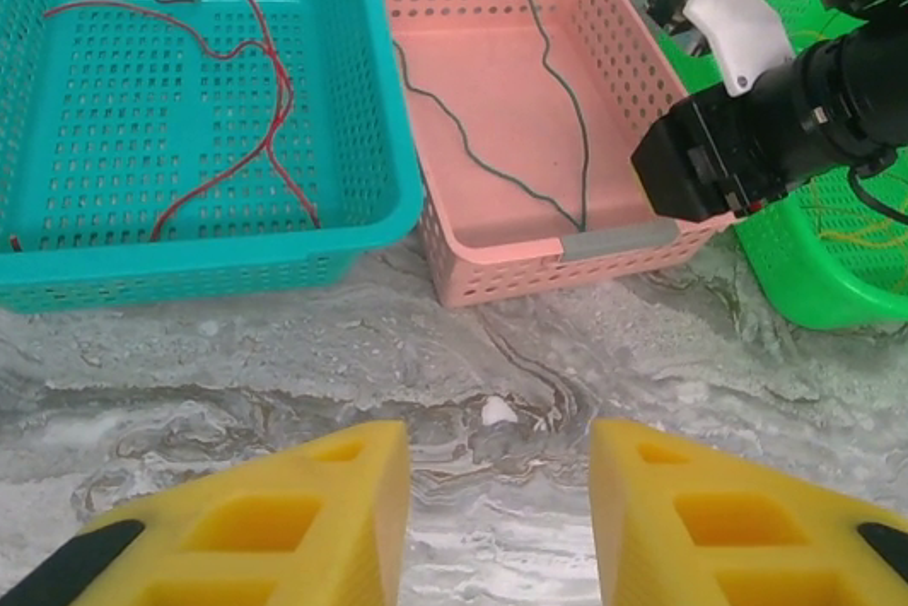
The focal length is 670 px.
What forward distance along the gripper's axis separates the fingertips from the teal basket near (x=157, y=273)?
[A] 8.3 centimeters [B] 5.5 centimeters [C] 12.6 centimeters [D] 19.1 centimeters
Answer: D
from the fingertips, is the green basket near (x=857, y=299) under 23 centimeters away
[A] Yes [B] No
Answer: B
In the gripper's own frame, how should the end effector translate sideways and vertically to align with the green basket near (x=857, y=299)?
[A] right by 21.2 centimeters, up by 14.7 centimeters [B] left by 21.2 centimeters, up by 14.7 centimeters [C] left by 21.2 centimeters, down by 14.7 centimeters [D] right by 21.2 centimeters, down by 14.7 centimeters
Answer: D
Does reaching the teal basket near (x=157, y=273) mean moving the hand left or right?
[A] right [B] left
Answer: B
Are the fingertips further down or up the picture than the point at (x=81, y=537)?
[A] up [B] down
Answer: A
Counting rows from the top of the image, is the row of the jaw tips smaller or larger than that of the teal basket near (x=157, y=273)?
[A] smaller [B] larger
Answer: B
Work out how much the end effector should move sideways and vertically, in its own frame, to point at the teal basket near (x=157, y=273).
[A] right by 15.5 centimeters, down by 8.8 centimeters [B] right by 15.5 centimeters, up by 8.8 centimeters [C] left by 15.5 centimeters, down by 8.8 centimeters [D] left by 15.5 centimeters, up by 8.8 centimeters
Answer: C
